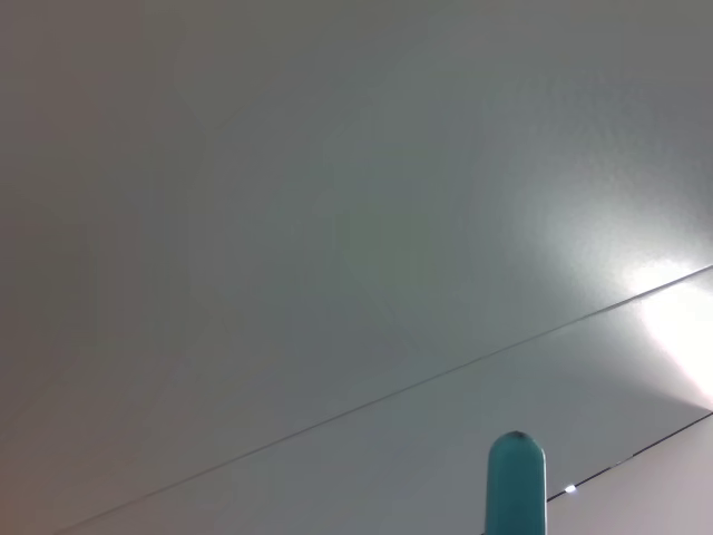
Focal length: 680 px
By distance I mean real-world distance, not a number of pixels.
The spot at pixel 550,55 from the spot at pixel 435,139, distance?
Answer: 8.8 centimeters
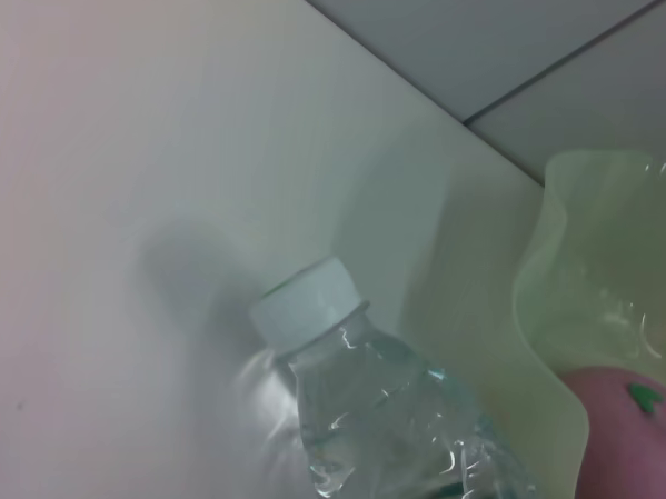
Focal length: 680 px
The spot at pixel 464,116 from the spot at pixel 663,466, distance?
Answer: 17.5 centimeters
